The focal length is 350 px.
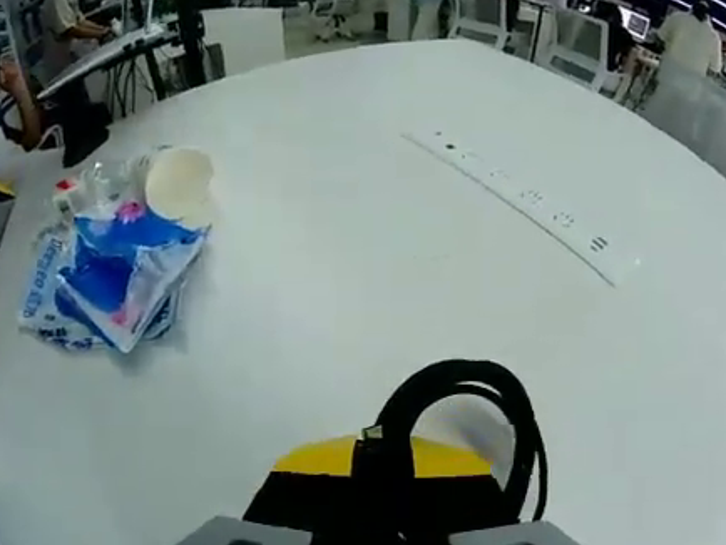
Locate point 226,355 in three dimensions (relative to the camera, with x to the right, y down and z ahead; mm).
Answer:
(-89, 53, 213)

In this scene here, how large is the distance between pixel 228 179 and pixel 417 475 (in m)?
0.341

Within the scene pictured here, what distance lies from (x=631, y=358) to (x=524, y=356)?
0.093 metres

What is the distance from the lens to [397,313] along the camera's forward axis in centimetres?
23.4

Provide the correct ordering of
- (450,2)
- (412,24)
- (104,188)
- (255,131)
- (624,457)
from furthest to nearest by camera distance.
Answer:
(412,24) > (450,2) > (255,131) > (104,188) > (624,457)

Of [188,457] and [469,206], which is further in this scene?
[469,206]

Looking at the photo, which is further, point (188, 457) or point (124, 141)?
point (124, 141)

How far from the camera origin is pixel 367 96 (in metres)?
0.493

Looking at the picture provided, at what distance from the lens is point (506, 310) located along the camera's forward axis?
233 millimetres

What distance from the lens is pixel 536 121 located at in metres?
0.455

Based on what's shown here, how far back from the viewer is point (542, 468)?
15.7 cm

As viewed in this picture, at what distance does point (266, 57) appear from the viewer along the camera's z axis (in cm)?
179.5

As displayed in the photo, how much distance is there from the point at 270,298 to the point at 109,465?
166 millimetres

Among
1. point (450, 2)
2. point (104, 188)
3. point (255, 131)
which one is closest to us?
point (104, 188)

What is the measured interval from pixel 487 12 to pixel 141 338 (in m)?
3.004

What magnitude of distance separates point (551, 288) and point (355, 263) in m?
0.152

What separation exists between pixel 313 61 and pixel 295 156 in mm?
431

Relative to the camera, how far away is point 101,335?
20.4 centimetres

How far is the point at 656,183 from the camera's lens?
1.197ft

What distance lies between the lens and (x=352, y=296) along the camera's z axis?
0.243m

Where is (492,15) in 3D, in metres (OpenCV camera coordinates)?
(0.976, -1.995, 2.063)

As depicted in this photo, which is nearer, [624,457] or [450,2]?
[624,457]

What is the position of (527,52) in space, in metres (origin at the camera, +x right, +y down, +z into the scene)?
(1.520, -2.081, 2.583)
